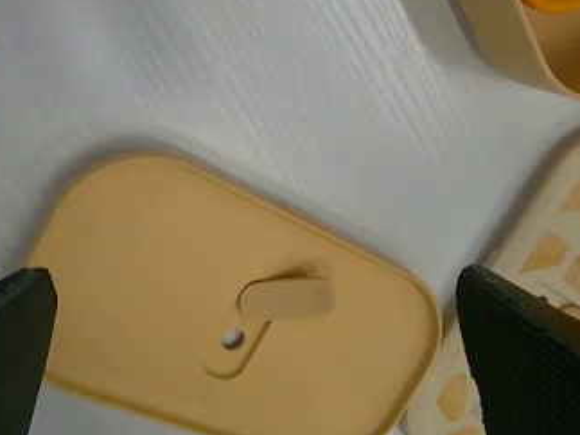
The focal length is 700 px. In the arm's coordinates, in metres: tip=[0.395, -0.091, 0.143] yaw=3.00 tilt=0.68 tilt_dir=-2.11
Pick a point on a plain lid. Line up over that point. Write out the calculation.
Plain lid: pixel (146, 302)
Going straight down, the gripper lands at: (154, 170)
Gap right in the picture: about -0.005 m
Gap up in the picture: about -0.053 m
Picture right, in the arm's axes = (cos(yaw), sin(yaw)) = (cos(3.00), sin(3.00)) = (-0.990, 0.141)
Picture up, in the arm's axes = (-sin(yaw), cos(yaw)) = (-0.141, -0.990)
Move = gap right * picture right + gap up * picture up = -0.005 * (-0.990, 0.141) + (-0.053) * (-0.141, -0.990) = (0.012, 0.052) m
Target = tip + move = (0.395, -0.091) + (0.012, 0.052) = (0.407, -0.039) m
Distance to move = sqrt(0.012^2 + 0.052^2) = 0.053 m
Lined up to begin with (within 0.02 m)? 0.053 >= 0.02, so no
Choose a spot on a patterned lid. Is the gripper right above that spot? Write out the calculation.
Patterned lid: pixel (577, 248)
Going straight down, the gripper lands at: (154, 170)
Gap right in the picture: about 0.204 m
Gap up in the picture: about -0.054 m
Picture right, in the arm's axes = (cos(yaw), sin(yaw)) = (cos(3.00), sin(3.00)) = (-0.990, 0.141)
Picture up, in the arm's axes = (-sin(yaw), cos(yaw)) = (-0.141, -0.990)
Move = gap right * picture right + gap up * picture up = 0.204 * (-0.990, 0.141) + (-0.054) * (-0.141, -0.990) = (-0.194, 0.082) m
Target = tip + move = (0.395, -0.091) + (-0.194, 0.082) = (0.201, -0.009) m
Distance to move = sqrt((-0.194)^2 + 0.082^2) = 0.211 m
Lined up (within 0.02 m)? 0.211 >= 0.02, so no
